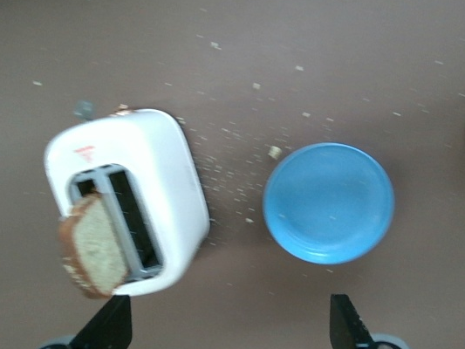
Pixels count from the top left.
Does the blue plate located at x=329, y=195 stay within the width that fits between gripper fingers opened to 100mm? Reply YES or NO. NO
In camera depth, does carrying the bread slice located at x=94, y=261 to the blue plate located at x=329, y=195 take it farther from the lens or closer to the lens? farther
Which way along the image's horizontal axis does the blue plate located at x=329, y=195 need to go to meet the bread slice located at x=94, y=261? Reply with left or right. left
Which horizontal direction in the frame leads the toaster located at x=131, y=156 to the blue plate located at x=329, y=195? right
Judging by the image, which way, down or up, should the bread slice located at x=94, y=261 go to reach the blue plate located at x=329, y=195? up
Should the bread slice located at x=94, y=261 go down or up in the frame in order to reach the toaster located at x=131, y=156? up
